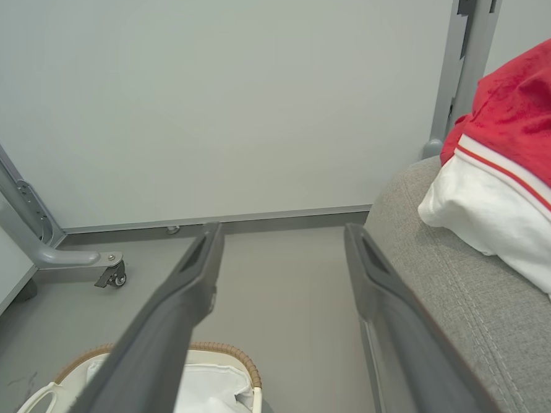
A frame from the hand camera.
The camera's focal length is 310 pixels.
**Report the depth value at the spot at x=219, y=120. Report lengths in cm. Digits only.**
62

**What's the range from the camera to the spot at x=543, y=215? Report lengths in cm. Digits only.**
20

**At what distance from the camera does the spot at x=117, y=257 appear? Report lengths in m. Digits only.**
0.70

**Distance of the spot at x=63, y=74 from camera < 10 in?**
No

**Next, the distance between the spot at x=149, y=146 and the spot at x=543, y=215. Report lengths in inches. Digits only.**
26

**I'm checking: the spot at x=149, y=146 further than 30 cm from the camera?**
Yes

